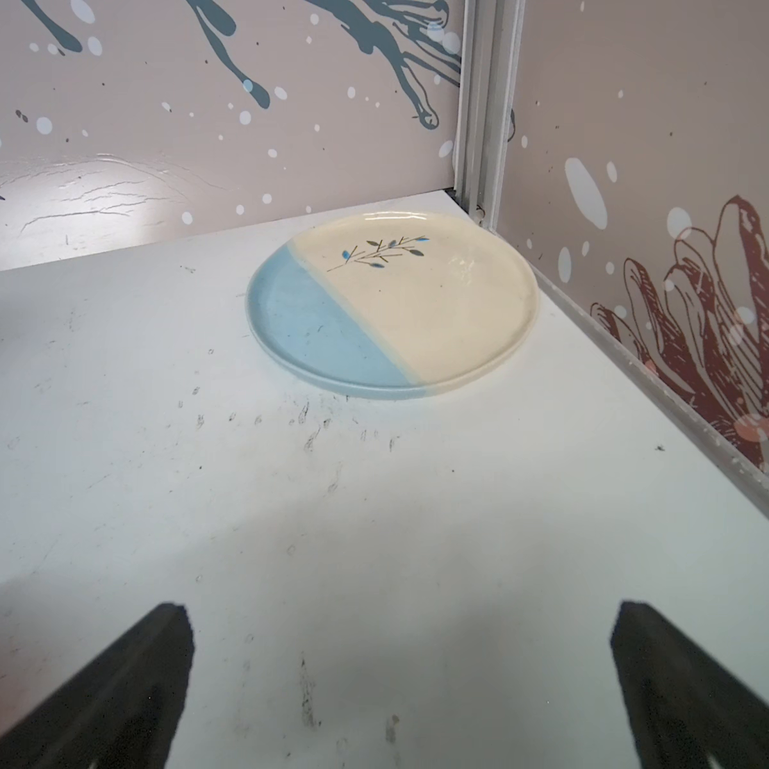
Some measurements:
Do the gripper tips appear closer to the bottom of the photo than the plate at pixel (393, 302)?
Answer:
yes
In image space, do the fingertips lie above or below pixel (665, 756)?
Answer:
above
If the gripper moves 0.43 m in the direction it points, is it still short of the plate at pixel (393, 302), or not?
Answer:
no
